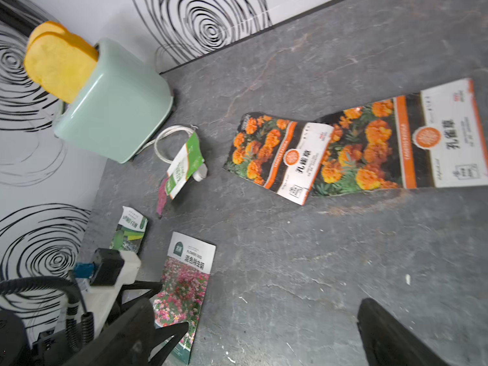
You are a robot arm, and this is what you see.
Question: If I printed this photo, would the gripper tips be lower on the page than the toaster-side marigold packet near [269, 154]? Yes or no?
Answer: yes

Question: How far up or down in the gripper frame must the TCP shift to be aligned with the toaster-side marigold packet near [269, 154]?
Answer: 2.5 cm down

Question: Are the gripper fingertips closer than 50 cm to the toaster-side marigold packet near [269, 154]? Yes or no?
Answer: yes

